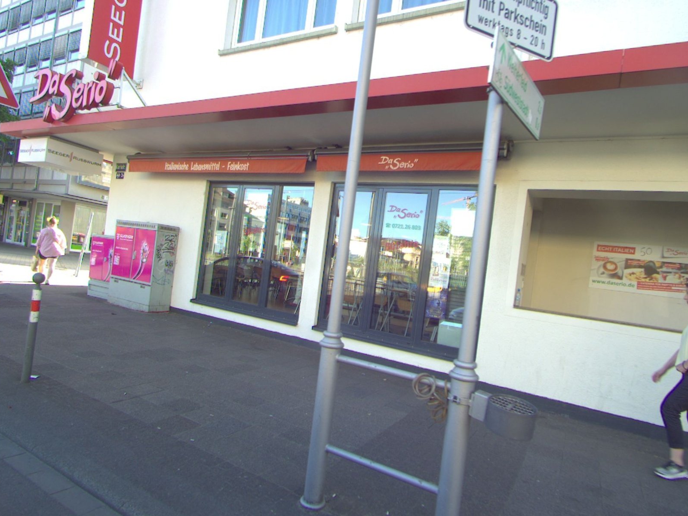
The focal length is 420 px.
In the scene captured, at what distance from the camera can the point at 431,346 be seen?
6062 millimetres

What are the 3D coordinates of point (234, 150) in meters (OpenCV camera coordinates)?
(-2.11, -1.98, 8.27)

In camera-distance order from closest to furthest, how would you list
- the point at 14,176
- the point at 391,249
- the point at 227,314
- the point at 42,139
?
the point at 391,249 → the point at 227,314 → the point at 42,139 → the point at 14,176

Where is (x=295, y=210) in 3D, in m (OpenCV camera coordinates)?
(-1.78, -1.68, 15.67)

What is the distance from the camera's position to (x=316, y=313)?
23.2 feet

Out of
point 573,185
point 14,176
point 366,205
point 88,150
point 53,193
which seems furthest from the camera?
point 14,176

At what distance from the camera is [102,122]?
7.72 meters

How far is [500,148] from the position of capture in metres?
2.20

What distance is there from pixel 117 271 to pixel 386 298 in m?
5.86

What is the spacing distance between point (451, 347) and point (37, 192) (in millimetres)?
25504

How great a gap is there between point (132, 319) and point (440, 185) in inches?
232

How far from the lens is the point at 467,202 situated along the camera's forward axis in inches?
496

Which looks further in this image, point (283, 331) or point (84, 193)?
point (84, 193)

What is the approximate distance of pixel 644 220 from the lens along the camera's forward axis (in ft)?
21.3

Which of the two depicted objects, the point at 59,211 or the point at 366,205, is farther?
the point at 59,211

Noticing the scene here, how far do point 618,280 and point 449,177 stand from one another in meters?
3.20

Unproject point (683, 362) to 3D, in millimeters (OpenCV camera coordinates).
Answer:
(3087, 917, 3762)

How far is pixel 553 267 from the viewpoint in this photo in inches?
280

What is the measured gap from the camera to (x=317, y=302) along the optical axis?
7.08 metres

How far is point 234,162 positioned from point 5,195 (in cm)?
2625

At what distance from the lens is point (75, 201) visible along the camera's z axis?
960 inches

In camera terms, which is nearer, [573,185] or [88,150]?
[573,185]

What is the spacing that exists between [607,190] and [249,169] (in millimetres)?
5473
